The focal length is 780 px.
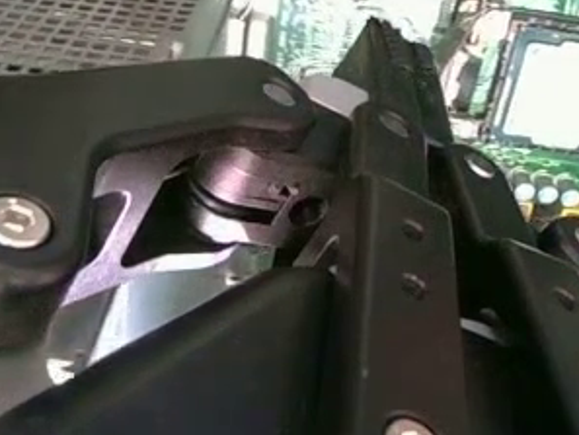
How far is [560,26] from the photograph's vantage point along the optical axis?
0.207 m

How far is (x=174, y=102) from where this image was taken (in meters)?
0.098

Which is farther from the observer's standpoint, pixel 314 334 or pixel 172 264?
pixel 172 264

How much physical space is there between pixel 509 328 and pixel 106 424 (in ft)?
0.165

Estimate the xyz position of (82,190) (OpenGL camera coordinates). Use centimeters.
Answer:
(-2.1, 0.3, -7.9)

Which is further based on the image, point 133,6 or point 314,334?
point 133,6

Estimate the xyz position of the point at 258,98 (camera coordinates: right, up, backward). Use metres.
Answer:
(-0.004, 0.017, -0.107)

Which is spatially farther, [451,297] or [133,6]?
[133,6]

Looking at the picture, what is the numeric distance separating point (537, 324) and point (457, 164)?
40 mm

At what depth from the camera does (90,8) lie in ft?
0.569

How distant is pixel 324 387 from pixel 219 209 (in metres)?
0.045

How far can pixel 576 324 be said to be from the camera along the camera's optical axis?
0.090 metres

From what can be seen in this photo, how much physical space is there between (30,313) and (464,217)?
0.064 metres

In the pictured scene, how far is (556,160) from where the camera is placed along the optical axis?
23.7 centimetres

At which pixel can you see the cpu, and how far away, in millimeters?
(568, 90), 216 millimeters

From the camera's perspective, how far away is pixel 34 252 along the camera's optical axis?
70 millimetres

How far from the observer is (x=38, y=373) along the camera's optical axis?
0.074 meters

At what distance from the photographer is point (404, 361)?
0.239ft
